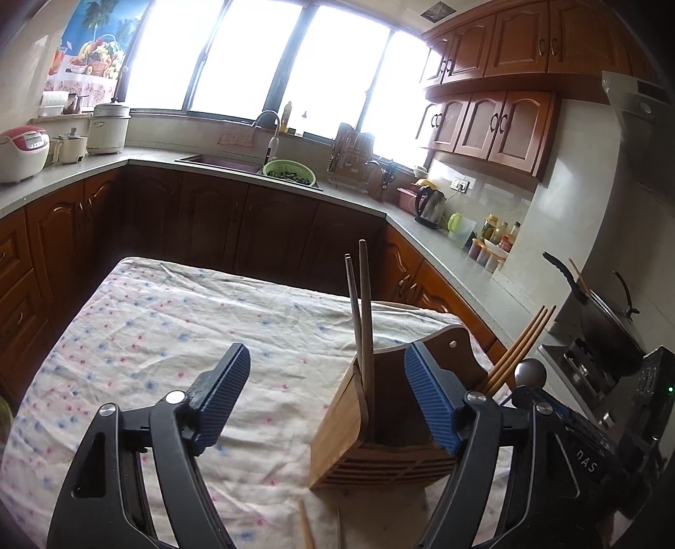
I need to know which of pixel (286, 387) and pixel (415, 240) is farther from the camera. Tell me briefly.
pixel (415, 240)
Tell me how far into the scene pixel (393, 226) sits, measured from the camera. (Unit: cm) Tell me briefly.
Somewhere near 120.1 cm.
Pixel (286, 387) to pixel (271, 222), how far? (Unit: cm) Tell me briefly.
Approximately 105.9 cm.
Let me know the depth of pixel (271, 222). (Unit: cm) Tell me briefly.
About 125.4 cm.
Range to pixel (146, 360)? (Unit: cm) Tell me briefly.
25.2 cm, roughly.
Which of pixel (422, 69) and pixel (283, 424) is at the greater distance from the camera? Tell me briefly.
Pixel (422, 69), I'd say.
